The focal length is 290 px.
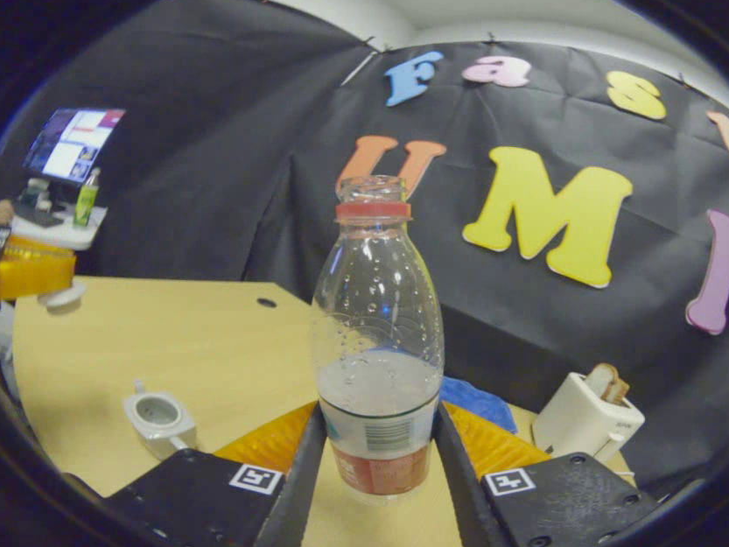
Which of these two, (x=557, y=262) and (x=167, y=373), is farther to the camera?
(x=557, y=262)

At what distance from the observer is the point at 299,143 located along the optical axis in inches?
42.51

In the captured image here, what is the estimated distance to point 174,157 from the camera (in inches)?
33.09

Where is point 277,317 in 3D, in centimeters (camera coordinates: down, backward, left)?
(12.9, -70.6, 23.0)

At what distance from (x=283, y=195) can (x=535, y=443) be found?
1.201m

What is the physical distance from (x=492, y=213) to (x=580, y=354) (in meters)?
0.426

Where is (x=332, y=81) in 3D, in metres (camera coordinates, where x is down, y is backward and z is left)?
(-1.054, -1.048, 0.179)

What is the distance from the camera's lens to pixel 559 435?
30.6 centimetres

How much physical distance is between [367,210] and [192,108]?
134.3 centimetres

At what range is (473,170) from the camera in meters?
0.664

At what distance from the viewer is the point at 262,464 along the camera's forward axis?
0.240 feet

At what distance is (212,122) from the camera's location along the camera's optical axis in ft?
2.777

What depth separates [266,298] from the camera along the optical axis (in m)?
0.830

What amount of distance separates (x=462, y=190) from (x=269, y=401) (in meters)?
0.685

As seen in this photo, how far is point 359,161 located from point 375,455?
37.27 inches

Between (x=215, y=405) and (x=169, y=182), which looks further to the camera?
(x=169, y=182)

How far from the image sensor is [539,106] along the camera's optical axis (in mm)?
577

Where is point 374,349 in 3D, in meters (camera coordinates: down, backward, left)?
(0.032, -0.100, -0.003)

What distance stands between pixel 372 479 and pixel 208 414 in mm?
285

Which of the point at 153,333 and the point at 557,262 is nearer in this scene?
the point at 153,333

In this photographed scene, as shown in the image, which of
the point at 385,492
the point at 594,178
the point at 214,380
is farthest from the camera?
the point at 594,178

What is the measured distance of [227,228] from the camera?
99.5 cm

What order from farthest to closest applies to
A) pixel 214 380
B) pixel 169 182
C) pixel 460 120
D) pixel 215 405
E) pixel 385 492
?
pixel 169 182, pixel 460 120, pixel 214 380, pixel 215 405, pixel 385 492
